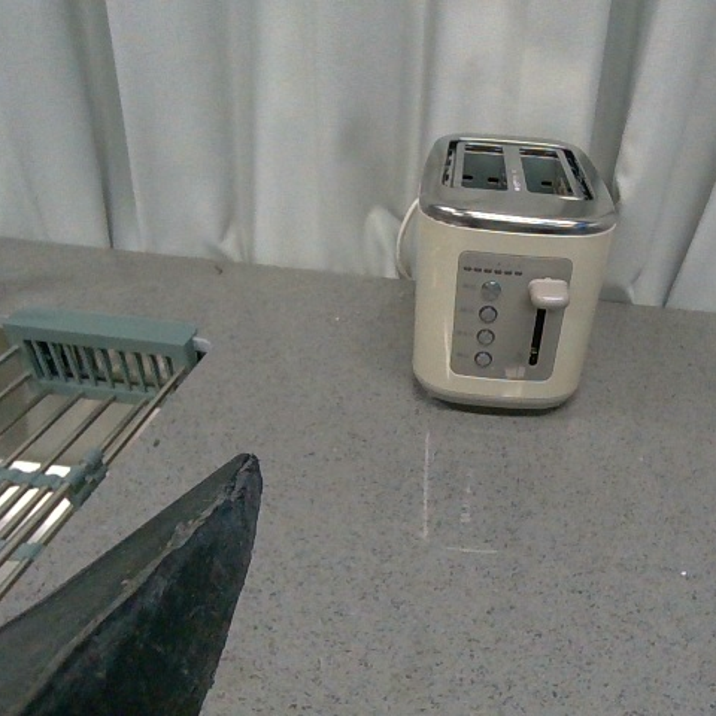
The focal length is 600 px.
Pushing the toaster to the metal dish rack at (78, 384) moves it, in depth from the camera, farther
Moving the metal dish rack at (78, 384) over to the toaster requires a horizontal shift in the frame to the right.
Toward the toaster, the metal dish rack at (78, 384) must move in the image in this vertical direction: up.
